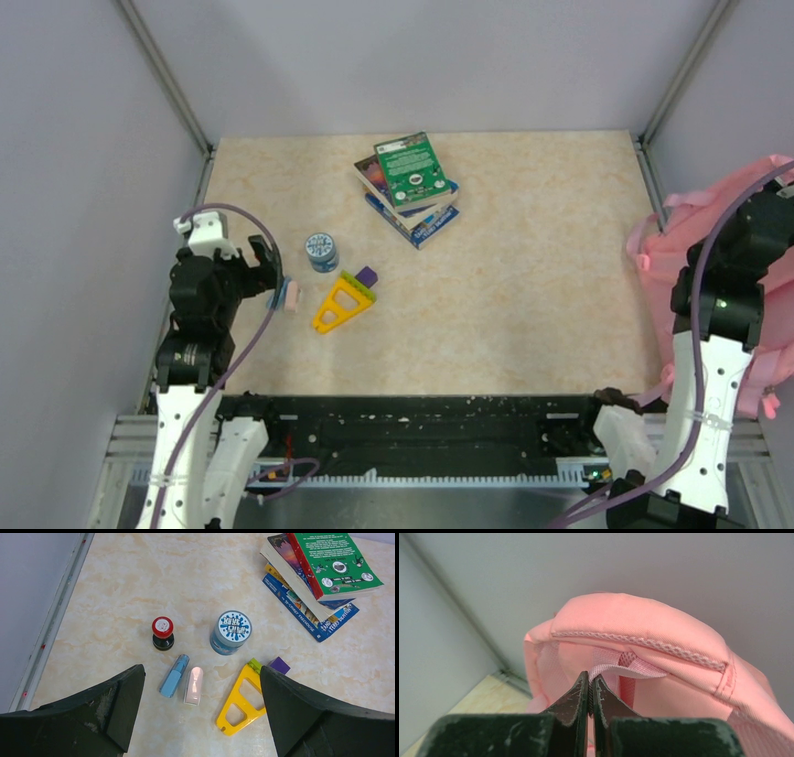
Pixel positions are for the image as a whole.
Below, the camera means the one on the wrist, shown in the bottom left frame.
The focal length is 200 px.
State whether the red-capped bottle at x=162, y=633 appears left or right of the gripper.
Left
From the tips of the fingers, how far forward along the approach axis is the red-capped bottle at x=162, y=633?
145 millimetres
